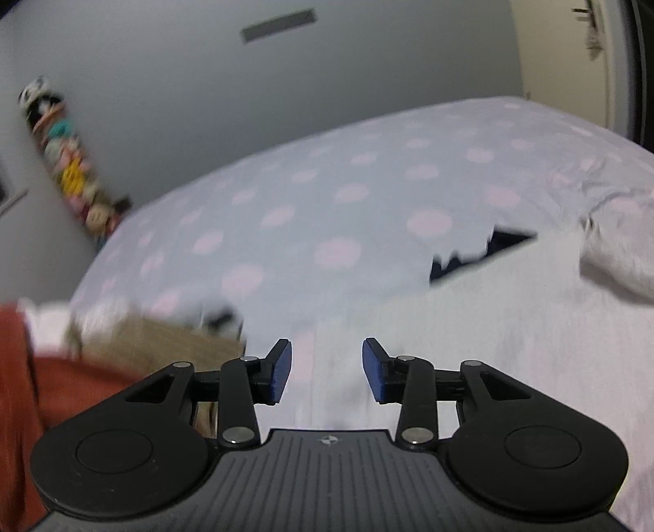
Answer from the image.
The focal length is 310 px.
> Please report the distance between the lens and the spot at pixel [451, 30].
129.8 centimetres
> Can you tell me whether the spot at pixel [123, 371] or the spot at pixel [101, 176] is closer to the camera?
the spot at pixel [123, 371]
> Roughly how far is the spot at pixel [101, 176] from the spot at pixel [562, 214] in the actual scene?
211.6 centimetres
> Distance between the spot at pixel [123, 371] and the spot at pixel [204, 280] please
22.7 centimetres
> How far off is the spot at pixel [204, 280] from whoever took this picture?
43.9 centimetres
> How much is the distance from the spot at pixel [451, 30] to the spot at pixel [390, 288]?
192.8 centimetres
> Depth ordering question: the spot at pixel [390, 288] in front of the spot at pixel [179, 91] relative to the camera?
yep
